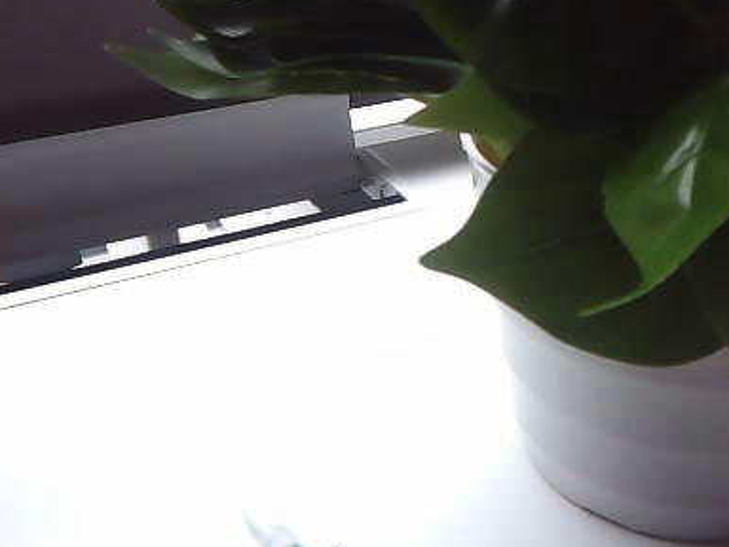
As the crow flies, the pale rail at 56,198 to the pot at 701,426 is 435 millimeters.
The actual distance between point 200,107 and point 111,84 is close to 61 millimeters.
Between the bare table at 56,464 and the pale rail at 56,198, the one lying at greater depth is the pale rail.
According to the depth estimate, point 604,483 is 306 millimeters from the camera.
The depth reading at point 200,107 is 609 millimeters.
